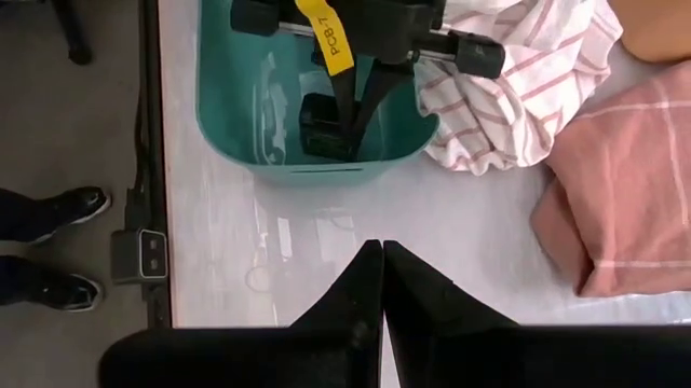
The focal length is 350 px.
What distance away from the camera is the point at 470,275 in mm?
372

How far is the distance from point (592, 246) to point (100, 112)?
1518mm

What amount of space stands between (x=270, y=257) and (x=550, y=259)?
0.992 feet

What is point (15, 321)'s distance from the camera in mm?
1084

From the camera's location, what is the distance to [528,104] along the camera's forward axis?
369 mm

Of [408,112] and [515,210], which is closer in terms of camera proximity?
[408,112]

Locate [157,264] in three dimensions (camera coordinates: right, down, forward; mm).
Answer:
(-179, 65, 321)

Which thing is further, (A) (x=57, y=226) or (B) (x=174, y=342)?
(A) (x=57, y=226)

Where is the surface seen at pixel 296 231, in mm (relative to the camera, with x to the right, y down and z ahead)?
(-58, 38, 369)

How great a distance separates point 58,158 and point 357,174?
1.381 meters

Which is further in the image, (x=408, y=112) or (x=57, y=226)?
(x=57, y=226)

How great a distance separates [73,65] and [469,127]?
1553 mm

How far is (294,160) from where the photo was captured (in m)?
0.384

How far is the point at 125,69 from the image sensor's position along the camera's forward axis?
1.310 meters

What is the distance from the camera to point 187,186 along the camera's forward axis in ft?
1.214

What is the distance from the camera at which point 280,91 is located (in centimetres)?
40.0

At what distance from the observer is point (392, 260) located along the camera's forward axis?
9.0cm

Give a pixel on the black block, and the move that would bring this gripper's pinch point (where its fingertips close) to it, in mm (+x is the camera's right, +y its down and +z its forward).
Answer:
[320, 122], offset (-38, -83, 205)
